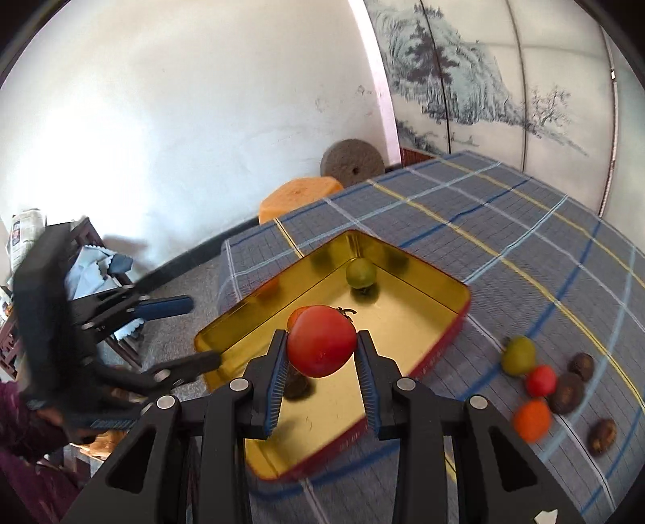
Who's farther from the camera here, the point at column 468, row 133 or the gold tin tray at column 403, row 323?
the point at column 468, row 133
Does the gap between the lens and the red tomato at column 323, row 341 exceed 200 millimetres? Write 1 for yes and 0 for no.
0
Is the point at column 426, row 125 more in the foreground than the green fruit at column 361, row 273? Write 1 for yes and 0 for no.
0
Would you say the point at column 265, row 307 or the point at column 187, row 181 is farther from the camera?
the point at column 187, row 181
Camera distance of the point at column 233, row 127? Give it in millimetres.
~1263 millimetres
